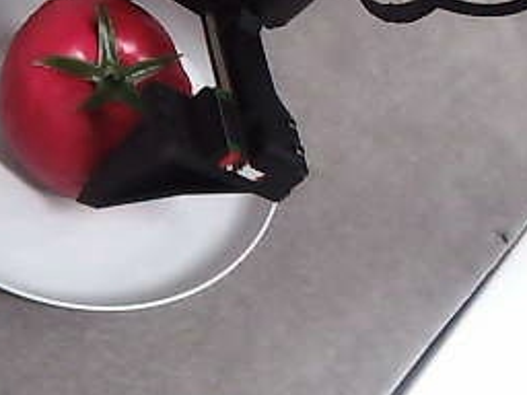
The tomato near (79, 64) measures 7 cm across.
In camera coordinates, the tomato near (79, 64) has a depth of 35 cm.
